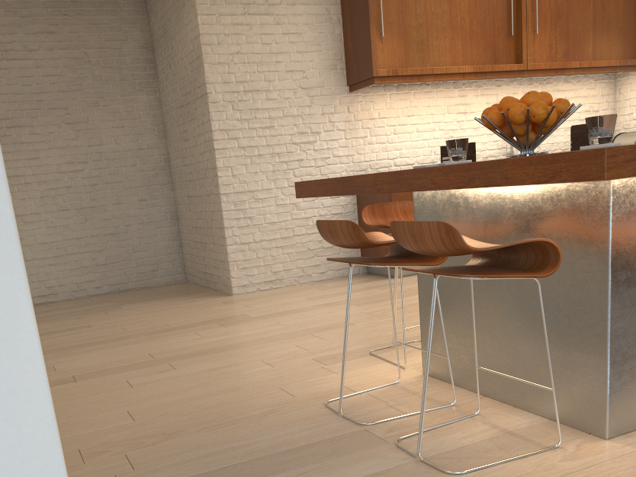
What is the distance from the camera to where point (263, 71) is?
5977mm

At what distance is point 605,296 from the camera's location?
82.6 inches

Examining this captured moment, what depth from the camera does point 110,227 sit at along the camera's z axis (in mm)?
6921

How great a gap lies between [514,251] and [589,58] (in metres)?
5.56

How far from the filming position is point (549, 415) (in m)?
2.34

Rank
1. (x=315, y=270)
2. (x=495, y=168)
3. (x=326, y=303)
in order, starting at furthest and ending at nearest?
(x=315, y=270) > (x=326, y=303) > (x=495, y=168)

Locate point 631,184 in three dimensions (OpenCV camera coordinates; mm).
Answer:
(940, -156, 2097)

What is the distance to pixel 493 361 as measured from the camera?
259 cm

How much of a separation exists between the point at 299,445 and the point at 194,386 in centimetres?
102

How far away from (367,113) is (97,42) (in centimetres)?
275

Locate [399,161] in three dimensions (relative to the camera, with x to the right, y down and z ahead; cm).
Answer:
(77, -72, 662)

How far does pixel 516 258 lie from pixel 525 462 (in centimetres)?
65

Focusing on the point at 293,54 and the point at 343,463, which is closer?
the point at 343,463

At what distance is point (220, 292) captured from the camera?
6164 mm

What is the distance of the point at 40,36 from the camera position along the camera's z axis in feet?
21.7

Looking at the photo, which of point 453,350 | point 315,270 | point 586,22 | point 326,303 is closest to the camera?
point 453,350

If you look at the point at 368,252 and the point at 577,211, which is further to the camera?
the point at 368,252

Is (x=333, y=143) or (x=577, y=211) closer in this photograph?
(x=577, y=211)

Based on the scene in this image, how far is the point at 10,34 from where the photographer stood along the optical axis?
6.50m

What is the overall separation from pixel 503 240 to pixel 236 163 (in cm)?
373

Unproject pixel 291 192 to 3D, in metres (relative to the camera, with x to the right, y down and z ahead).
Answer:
(-0.24, -0.40, 6.13)

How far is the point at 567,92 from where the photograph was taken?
7516 millimetres

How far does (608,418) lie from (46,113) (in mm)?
6033
